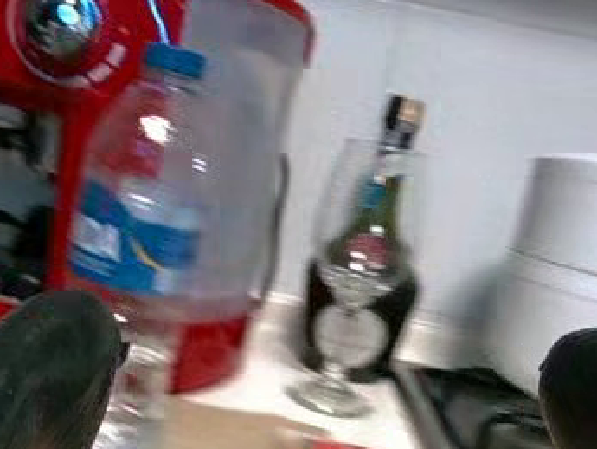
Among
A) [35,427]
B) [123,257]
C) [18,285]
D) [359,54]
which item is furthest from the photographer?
[359,54]

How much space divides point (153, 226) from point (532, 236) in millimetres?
284

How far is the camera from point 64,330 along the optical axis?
8.2 centimetres

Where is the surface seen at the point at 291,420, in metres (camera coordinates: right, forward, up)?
(-0.005, 0.449, -0.128)

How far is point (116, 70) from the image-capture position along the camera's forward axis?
0.42 meters

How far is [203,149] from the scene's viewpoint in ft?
1.06

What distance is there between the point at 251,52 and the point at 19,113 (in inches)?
6.71

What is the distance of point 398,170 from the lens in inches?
21.87

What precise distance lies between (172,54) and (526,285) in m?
0.29

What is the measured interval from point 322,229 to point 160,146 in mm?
247

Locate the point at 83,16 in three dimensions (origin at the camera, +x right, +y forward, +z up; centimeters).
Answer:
(-12.7, 41.6, 12.1)

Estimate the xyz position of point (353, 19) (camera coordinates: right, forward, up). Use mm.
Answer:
(47, 619, 175)

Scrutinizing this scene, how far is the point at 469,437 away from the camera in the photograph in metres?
0.45

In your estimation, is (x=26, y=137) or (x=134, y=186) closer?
(x=134, y=186)

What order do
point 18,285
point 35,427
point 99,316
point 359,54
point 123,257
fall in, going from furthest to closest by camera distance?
point 359,54
point 18,285
point 123,257
point 99,316
point 35,427

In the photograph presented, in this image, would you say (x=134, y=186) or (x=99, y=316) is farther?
(x=134, y=186)

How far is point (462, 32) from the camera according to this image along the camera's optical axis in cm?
62.4

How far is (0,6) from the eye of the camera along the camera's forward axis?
42.2 cm

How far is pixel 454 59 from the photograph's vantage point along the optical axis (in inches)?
24.60

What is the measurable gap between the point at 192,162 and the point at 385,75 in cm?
34.1

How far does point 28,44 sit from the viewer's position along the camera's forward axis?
16.57 inches

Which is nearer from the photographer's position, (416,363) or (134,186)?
(134,186)

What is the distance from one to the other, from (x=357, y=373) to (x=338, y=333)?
37 mm
